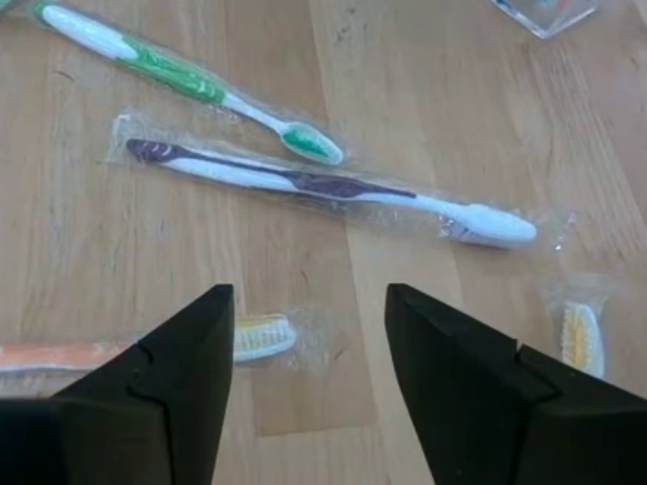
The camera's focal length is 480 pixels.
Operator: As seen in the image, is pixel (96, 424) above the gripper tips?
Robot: no
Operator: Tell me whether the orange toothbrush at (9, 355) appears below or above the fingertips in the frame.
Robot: below
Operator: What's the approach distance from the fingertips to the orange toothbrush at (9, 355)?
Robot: about 2.4 in
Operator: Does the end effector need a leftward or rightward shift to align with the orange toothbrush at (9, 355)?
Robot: left
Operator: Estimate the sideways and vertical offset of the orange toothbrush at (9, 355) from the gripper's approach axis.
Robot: left 4.4 in and down 2.4 in
